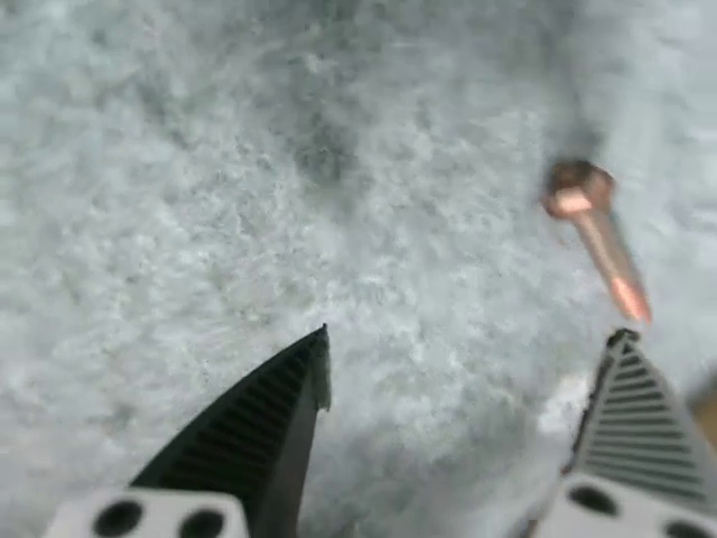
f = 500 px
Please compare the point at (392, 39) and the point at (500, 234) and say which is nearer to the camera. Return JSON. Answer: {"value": "point at (392, 39)"}
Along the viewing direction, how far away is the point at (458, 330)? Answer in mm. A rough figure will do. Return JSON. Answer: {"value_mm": 179}
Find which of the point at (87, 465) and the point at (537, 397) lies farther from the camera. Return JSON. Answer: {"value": "point at (537, 397)"}
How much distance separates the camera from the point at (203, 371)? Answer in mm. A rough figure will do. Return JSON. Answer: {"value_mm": 161}
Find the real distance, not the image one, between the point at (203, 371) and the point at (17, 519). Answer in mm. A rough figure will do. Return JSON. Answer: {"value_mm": 84}
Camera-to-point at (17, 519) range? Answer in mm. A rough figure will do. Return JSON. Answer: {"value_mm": 169}
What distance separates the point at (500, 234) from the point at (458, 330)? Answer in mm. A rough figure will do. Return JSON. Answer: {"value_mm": 37}
